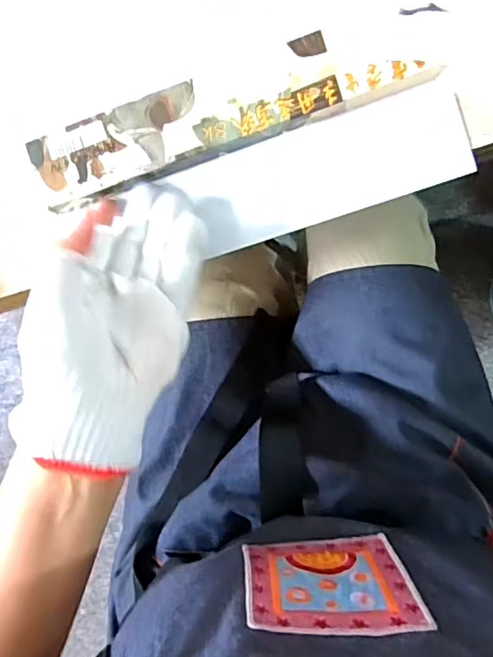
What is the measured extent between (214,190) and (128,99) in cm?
7.6

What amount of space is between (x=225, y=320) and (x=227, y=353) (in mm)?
32

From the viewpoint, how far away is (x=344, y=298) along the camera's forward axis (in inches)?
19.48

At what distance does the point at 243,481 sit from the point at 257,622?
187 mm

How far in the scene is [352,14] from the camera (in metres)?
0.316

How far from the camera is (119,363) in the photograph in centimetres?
27.6

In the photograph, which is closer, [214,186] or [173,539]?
[214,186]

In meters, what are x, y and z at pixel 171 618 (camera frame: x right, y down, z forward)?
(-0.034, 0.134, 0.246)

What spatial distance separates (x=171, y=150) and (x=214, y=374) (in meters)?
0.230

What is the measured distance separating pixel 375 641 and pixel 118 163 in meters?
0.296

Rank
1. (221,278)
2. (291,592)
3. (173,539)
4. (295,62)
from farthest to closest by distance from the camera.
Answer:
(221,278) > (173,539) > (295,62) > (291,592)

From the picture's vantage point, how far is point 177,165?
0.341 m

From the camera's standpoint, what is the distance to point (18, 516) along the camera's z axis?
0.272m

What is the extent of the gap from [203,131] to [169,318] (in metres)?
0.122

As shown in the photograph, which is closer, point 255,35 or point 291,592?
point 291,592

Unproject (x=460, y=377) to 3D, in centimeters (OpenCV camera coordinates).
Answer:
(19.8, 4.5, 49.8)

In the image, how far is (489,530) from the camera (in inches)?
15.45

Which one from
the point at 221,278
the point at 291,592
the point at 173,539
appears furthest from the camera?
the point at 221,278

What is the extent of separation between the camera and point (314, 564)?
0.283 meters

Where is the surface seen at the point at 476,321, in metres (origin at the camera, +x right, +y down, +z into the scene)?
(0.472, -0.014, 1.102)

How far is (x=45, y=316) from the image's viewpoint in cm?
25.8

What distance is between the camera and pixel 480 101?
31.5cm

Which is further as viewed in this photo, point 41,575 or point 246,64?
point 246,64
